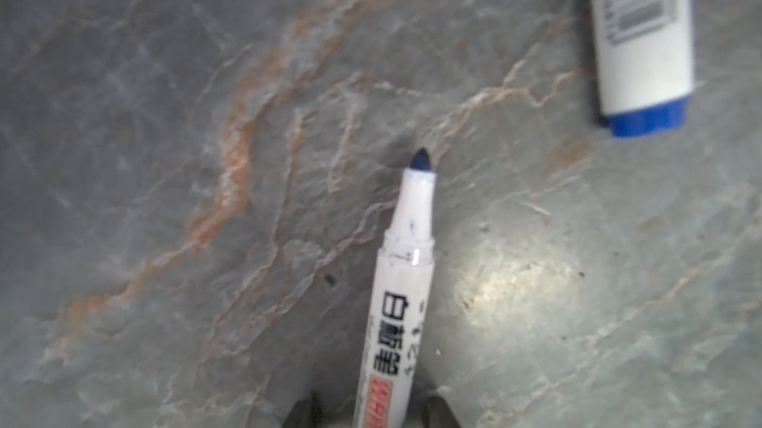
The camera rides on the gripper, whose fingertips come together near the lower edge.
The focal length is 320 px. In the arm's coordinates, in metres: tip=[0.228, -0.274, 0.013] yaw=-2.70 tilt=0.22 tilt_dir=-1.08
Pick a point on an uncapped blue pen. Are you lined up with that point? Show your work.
Uncapped blue pen: pixel (396, 311)
Spot straight below the gripper: (362, 422)
Error right in the image ≈ 0.008 m
Error up in the image ≈ 0.038 m
Image right, in the arm's axes = (cos(yaw), sin(yaw)) = (cos(-2.70), sin(-2.70)) = (-0.904, -0.427)
Image up, in the arm's axes = (-sin(yaw), cos(yaw)) = (0.427, -0.904)
Move = error right * image right + error up * image up = 0.008 * (-0.904, -0.427) + 0.038 * (0.427, -0.904) = (0.009, -0.038) m
Goal = tip + move = (0.228, -0.274) + (0.009, -0.038) = (0.237, -0.312) m
Distance to move = sqrt(0.009^2 + (-0.038)^2) = 0.039 m
Lined up (within 0.02 m)? 0.039 >= 0.02, so no
